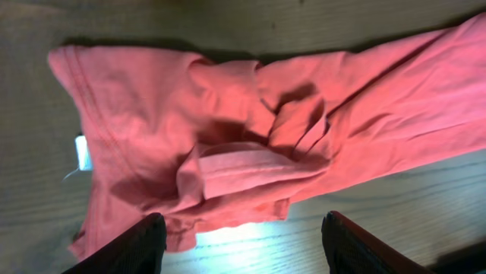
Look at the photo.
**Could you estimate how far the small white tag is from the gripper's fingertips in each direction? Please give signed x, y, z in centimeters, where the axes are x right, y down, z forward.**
(-14.7, -0.9, 13.2)

